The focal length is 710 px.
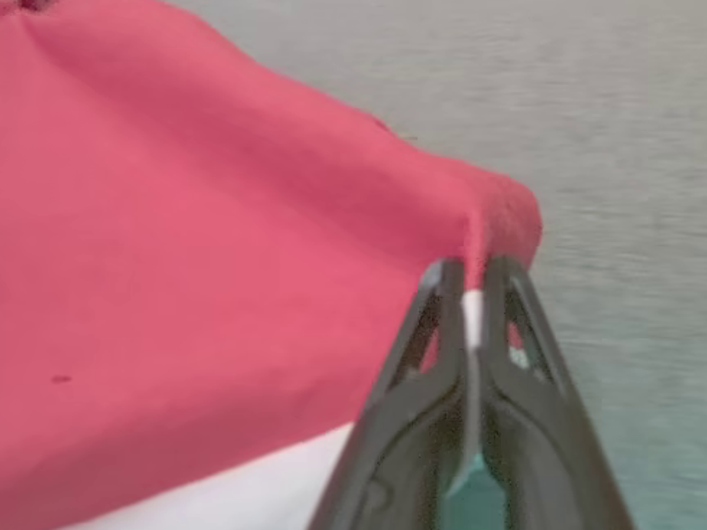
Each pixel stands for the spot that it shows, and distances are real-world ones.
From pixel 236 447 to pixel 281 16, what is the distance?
6.94 inches

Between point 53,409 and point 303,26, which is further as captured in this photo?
point 303,26

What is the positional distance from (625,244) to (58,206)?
5.04 inches

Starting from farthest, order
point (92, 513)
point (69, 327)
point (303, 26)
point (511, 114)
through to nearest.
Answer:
point (303, 26) > point (511, 114) > point (69, 327) > point (92, 513)

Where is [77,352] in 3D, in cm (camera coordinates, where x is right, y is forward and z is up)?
(-5.0, 14.2, -1.6)

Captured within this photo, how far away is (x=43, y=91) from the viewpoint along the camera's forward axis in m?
0.192

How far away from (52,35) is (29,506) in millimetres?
127

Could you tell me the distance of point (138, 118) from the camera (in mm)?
182

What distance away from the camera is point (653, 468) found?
0.123 meters

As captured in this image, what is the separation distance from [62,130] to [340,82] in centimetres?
7.8

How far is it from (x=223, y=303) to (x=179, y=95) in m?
0.059

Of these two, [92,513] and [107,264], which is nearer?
[92,513]

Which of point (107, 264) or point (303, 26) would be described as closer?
point (107, 264)

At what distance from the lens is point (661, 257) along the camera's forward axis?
153 millimetres

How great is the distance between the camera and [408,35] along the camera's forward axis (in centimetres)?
23.8

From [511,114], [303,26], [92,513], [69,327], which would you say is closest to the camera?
[92,513]

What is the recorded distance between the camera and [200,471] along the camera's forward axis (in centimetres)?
12.6

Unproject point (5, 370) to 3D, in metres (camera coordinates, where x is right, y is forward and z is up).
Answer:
(-0.062, 0.141, -0.019)

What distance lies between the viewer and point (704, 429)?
126 millimetres

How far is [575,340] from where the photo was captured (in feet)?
0.467

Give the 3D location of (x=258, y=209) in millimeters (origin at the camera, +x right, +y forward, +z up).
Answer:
(-20, 160, 12)

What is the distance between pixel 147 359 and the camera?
0.451ft

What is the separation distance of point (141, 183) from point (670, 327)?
12.1cm
